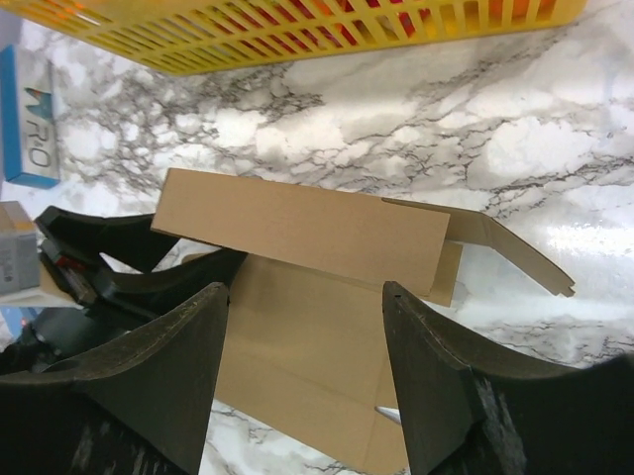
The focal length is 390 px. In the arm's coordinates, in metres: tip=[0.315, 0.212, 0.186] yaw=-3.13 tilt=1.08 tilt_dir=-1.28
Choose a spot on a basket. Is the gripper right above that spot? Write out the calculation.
Basket: at (176, 37)
Going straight down, the gripper lands at: (367, 290)
Offset right in the picture ~ -0.166 m
Offset up in the picture ~ 0.211 m
Picture right, in the arm's axes = (cos(yaw), sin(yaw)) = (cos(-3.13), sin(-3.13)) = (-1.000, -0.012)
Picture up, in the arm's axes = (-sin(yaw), cos(yaw)) = (0.012, -1.000)
Move = offset right * picture right + offset up * picture up = -0.166 * (-1.000, -0.012) + 0.211 * (0.012, -1.000) = (0.169, -0.209) m
Target = tip + move = (0.315, 0.212) + (0.169, -0.209) = (0.484, 0.003) m
Length of the move = sqrt(0.169**2 + (-0.209)**2) = 0.269 m
Lined up (within 0.02 m)? 0.269 >= 0.02, so no
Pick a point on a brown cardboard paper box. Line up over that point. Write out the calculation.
Brown cardboard paper box: at (304, 366)
Going straight down, the gripper lands at: (367, 290)
Offset right in the picture ~ -0.098 m
Offset up in the picture ~ -0.065 m
Picture right, in the arm's axes = (cos(yaw), sin(yaw)) = (cos(-3.13), sin(-3.13)) = (-1.000, -0.012)
Picture up, in the arm's axes = (-sin(yaw), cos(yaw)) = (0.012, -1.000)
Move = offset right * picture right + offset up * picture up = -0.098 * (-1.000, -0.012) + (-0.065) * (0.012, -1.000) = (0.097, 0.066) m
Target = tip + move = (0.315, 0.212) + (0.097, 0.066) = (0.412, 0.278) m
Length of the move = sqrt(0.097**2 + 0.066**2) = 0.117 m
Lined up before the move (within 0.02 m)? 0.117 >= 0.02, so no
